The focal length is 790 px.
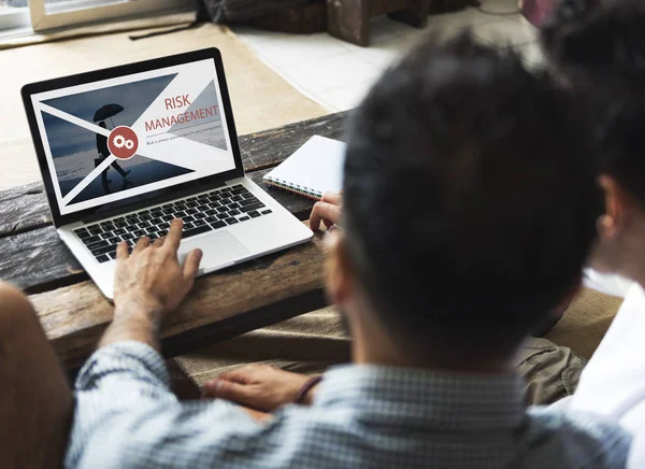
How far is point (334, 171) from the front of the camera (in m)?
1.43

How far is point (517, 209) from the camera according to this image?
552 millimetres

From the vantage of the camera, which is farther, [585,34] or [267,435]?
[585,34]

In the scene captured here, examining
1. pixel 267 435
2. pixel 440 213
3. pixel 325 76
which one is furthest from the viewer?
pixel 325 76

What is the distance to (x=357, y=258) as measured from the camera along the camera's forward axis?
0.62 metres

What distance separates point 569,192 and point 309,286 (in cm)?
65

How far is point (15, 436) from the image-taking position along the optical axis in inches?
33.5

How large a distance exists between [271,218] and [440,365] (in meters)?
0.70

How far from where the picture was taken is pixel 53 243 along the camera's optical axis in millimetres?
1244

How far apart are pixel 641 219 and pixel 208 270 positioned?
614mm

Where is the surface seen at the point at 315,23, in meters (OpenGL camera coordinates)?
(-0.03, 1.05, -3.93)

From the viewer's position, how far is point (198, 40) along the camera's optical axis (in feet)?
12.2

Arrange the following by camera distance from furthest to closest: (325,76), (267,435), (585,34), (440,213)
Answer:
(325,76) > (585,34) > (267,435) > (440,213)

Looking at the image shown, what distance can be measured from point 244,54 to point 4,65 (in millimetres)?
1049

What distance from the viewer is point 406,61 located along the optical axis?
0.61 metres

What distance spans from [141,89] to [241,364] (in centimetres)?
52

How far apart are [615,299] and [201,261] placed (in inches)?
45.1

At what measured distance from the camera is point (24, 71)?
341cm

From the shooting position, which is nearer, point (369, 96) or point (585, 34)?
point (369, 96)

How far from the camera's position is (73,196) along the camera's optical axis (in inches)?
49.5

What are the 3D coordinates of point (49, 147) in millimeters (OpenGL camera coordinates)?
(-424, 135, -1236)

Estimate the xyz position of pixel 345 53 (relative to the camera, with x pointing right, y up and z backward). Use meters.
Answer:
(0.11, 0.85, -3.71)

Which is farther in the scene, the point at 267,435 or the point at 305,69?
the point at 305,69
